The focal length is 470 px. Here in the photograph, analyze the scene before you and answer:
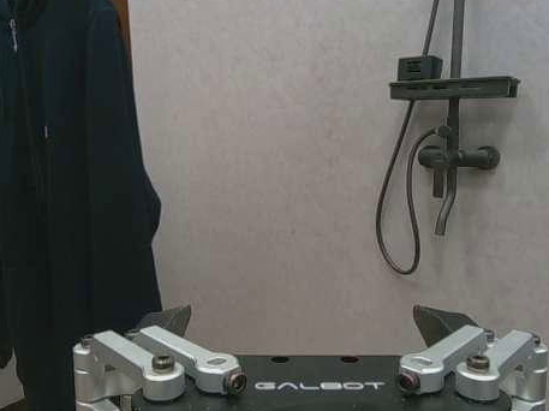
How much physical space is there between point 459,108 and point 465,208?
10.02 inches

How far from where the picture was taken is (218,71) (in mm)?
1663

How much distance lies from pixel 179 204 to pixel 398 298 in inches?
37.44

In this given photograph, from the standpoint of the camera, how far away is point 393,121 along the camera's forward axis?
1.284 meters

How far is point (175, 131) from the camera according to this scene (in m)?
1.842

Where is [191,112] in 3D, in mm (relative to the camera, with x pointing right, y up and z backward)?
(-312, 351, -1775)

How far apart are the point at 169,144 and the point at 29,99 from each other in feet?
4.095

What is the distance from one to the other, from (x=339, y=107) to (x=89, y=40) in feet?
3.090

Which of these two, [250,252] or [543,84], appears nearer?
[543,84]

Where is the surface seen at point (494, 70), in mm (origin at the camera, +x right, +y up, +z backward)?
(527, 324, -1115)

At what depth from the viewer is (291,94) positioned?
58.09 inches

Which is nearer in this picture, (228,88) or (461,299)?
(461,299)

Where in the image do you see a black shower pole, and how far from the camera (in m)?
(454,121), 1.124 m

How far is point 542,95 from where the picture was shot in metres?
1.062

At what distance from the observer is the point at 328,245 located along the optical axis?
1471mm

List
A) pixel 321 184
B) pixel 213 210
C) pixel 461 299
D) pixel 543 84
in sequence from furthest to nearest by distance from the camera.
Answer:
1. pixel 213 210
2. pixel 321 184
3. pixel 461 299
4. pixel 543 84

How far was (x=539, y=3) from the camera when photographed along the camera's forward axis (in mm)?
1037

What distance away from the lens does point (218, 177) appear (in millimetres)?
1738
